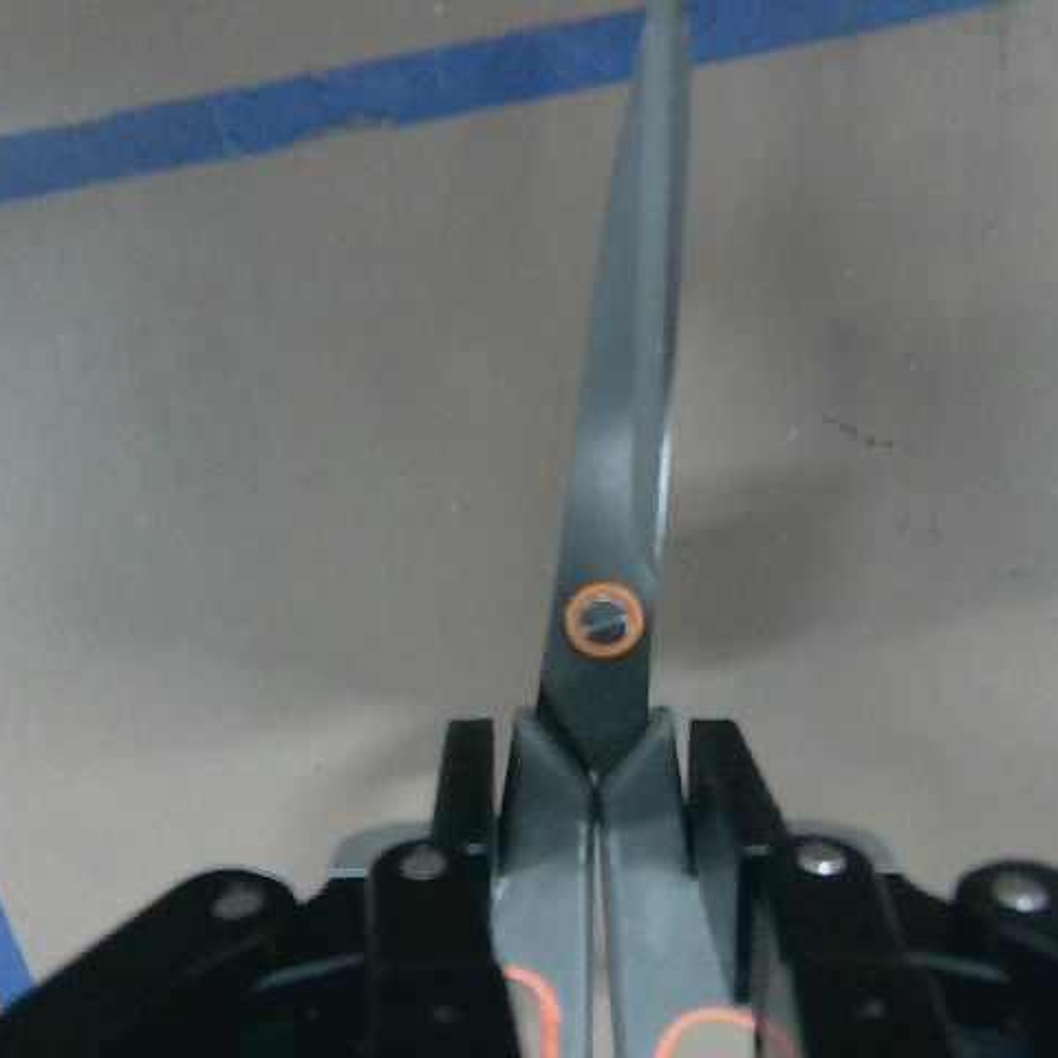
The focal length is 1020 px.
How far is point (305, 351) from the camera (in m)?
0.18
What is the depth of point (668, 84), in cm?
13.3
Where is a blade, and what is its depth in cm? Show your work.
Pixel: (616, 516)
Opposite edges: (582, 381), (669, 389)
Size in the image = sqrt((669 - 582)^2 + (389 - 381)^2) = 87 px
Actual size ≈ 1.2 cm
Distance = focal length * actual size / size in the image = 1020 * 1.2 / 87 = 14.1 cm
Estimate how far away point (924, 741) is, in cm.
19.4
